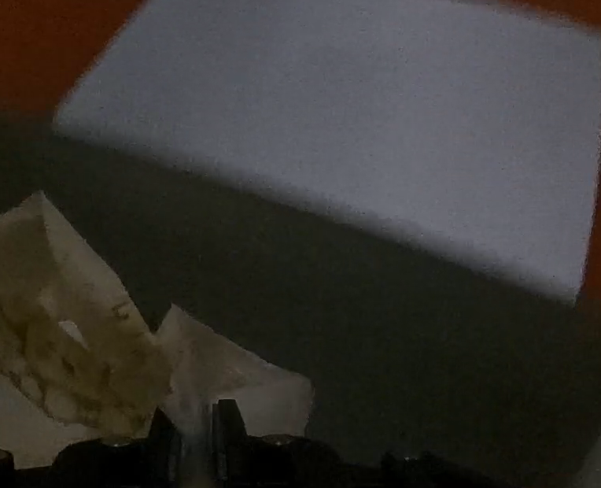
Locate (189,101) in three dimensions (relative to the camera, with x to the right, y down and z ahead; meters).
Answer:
(-0.071, -0.095, 0.381)

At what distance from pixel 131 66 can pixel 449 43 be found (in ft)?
0.74

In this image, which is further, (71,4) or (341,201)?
(71,4)

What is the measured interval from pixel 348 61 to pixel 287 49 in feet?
0.14

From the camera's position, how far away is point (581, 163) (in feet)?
1.05

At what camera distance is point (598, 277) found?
0.32 m

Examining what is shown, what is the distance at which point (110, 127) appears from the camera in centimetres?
38.0

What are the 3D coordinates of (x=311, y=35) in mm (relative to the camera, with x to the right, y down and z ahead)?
(11, -144, 396)

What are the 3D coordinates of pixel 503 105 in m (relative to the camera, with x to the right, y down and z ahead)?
(0.127, -0.085, 0.345)

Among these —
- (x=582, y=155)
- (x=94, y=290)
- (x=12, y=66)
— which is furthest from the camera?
(x=12, y=66)

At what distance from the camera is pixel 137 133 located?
373 millimetres

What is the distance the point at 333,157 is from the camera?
0.34 m

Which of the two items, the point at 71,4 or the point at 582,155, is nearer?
the point at 582,155

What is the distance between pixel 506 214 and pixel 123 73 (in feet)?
0.92

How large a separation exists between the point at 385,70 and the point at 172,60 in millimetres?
151

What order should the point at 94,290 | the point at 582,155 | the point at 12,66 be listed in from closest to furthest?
the point at 94,290 → the point at 582,155 → the point at 12,66

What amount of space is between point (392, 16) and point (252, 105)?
123 millimetres

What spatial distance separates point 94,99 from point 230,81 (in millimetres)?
101

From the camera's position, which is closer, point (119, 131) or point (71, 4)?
point (119, 131)

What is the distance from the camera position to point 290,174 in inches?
13.43

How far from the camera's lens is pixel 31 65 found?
486 millimetres

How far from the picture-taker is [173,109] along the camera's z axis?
0.38 meters

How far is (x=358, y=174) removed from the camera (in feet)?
1.10
